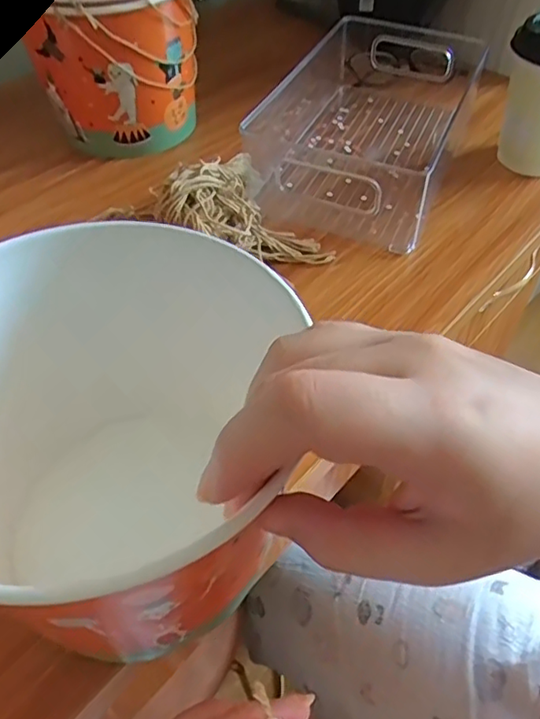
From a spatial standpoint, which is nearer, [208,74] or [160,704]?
[160,704]

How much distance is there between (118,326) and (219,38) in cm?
70.7

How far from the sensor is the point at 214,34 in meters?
0.869

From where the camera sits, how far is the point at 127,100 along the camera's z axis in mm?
501

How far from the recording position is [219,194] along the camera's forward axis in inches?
15.64

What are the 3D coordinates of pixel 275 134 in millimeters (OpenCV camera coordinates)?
(5, -222, 561)

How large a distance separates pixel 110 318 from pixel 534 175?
44.5 cm

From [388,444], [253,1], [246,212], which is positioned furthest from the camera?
[253,1]

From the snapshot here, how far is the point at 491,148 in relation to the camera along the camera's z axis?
1.786 ft

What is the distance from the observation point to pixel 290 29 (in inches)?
30.47

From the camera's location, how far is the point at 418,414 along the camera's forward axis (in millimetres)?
147

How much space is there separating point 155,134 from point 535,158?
36.0cm

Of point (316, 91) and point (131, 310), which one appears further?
point (316, 91)

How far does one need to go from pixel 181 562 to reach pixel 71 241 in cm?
16.7

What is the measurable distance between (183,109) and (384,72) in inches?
9.54

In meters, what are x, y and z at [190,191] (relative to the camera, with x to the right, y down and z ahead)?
(-0.052, -0.112, 0.384)

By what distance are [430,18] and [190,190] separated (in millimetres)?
460

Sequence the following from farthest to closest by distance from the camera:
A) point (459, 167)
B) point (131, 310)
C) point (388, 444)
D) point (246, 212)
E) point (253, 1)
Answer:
point (253, 1)
point (459, 167)
point (246, 212)
point (131, 310)
point (388, 444)

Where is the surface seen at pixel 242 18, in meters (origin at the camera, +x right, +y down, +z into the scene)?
(-0.041, -0.506, 0.840)

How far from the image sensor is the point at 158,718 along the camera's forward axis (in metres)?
0.521

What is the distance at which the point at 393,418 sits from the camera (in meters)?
0.144

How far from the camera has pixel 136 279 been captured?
0.325 meters

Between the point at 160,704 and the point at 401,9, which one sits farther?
the point at 401,9
